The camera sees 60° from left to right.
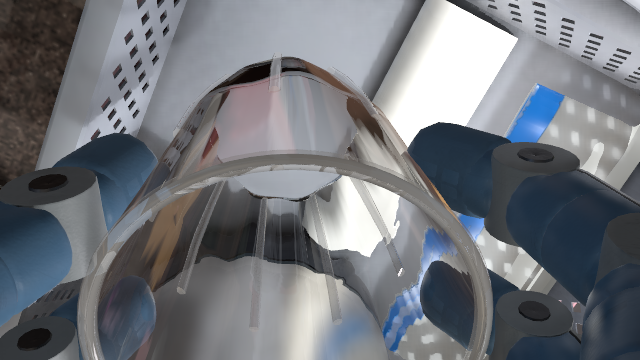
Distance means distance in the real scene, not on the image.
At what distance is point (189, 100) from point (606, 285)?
21.2 cm

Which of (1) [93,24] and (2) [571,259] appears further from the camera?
(1) [93,24]

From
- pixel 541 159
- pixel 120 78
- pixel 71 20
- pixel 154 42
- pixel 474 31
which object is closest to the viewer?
pixel 541 159

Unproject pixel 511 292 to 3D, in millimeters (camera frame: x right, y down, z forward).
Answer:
(44, 26, 129)

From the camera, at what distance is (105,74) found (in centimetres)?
18.8

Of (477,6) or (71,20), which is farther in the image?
(71,20)

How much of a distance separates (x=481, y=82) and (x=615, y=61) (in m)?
0.06

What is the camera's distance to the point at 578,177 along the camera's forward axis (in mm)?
97

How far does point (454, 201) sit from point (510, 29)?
16.4 centimetres

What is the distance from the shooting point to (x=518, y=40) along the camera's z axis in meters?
0.26

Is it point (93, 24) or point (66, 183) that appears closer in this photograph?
point (66, 183)

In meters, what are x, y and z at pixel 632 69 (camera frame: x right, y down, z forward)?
(0.129, -0.045, 0.230)

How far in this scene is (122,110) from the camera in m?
0.22

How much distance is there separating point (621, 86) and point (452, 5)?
0.10m

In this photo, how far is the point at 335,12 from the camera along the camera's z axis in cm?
24.4

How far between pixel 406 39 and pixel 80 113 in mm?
139

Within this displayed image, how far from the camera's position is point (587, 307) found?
0.08 m

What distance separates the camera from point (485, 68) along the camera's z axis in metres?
0.25

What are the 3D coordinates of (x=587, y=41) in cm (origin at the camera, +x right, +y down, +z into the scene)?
(10.5, -5.4, 21.9)

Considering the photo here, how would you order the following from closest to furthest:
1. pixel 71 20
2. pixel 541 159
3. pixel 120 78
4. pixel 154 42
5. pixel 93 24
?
pixel 541 159
pixel 93 24
pixel 120 78
pixel 154 42
pixel 71 20

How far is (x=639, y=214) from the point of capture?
0.09 m

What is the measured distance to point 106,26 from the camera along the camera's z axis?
176mm

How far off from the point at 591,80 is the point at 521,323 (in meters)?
0.19
